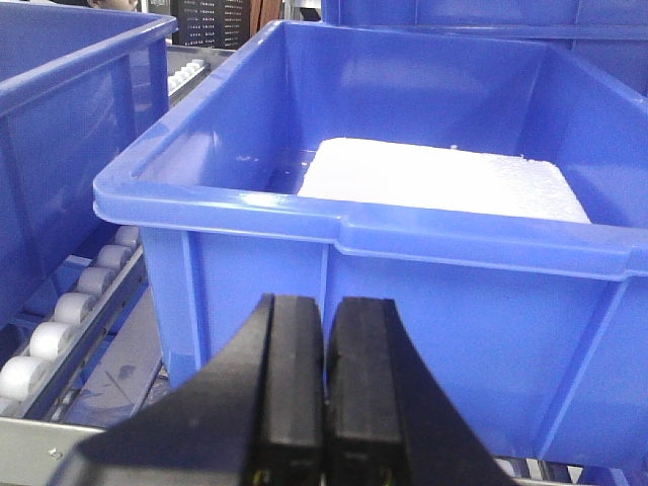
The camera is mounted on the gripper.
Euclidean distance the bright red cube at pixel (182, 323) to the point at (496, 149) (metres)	Not in view
